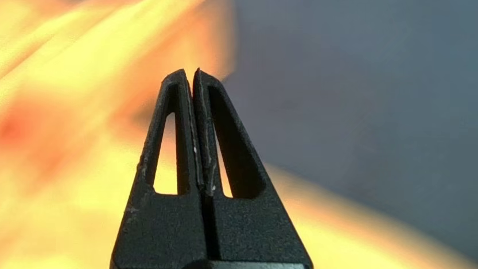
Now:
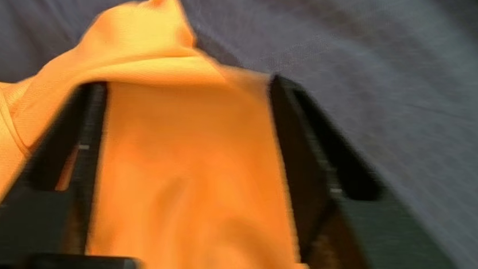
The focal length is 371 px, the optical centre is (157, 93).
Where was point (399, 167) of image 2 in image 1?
out of view
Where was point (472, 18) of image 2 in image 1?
out of view
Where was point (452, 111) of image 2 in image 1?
out of view
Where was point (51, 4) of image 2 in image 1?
out of view
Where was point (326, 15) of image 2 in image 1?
out of view
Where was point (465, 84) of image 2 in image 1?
out of view
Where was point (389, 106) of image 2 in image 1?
out of view
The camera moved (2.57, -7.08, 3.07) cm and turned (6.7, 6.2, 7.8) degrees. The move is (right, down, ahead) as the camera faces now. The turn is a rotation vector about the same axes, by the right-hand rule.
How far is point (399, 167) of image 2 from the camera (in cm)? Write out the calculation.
Match in image 1: out of view, so can't triangulate
Depth ≈ 17.3 cm
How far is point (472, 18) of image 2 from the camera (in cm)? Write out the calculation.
Match in image 1: out of view, so can't triangulate
Depth ≈ 17.8 cm
